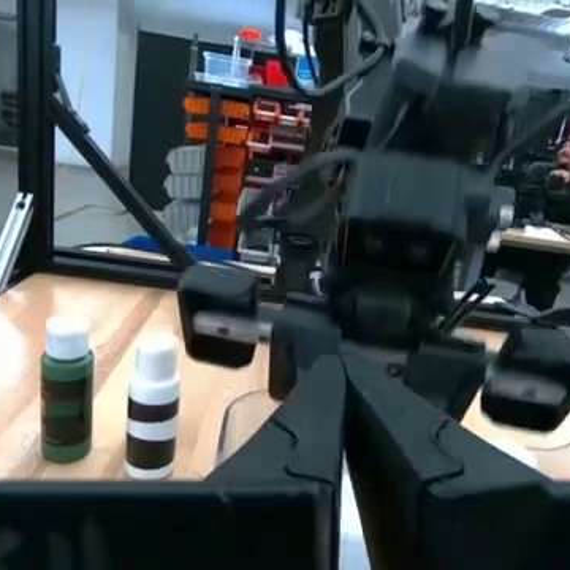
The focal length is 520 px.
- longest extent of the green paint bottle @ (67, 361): 10cm
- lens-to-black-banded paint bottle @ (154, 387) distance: 32cm
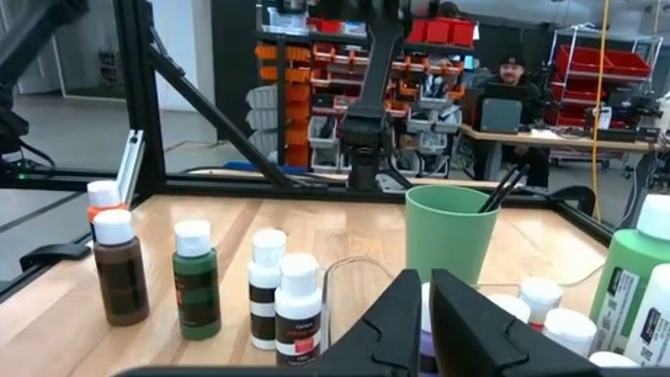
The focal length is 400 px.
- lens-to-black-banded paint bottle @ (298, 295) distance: 28cm
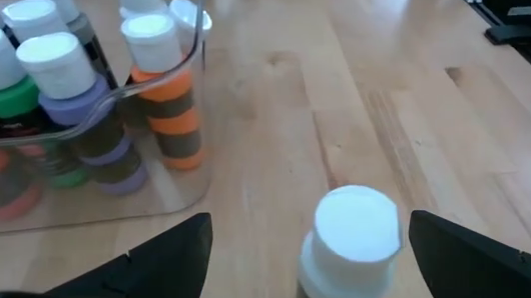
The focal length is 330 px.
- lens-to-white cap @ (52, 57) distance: 15cm
